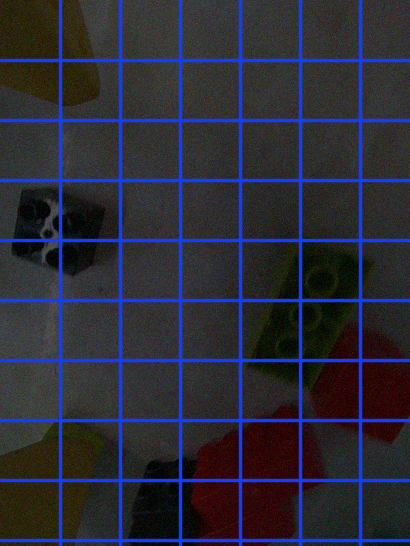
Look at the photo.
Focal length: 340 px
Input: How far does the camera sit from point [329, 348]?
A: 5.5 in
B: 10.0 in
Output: A
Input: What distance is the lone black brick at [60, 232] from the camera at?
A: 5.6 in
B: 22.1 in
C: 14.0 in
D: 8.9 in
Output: A
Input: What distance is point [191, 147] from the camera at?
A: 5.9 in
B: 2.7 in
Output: A
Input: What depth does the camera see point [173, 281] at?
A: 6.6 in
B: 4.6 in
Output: A
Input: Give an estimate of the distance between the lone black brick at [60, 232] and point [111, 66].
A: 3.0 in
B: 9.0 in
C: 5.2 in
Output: A
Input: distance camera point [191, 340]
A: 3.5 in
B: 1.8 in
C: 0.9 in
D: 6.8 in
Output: D
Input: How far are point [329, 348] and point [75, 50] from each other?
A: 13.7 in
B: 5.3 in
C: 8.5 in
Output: B
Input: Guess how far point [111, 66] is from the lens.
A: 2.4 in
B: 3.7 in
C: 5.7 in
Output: C
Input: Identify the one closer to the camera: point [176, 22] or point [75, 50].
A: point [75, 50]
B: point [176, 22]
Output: A
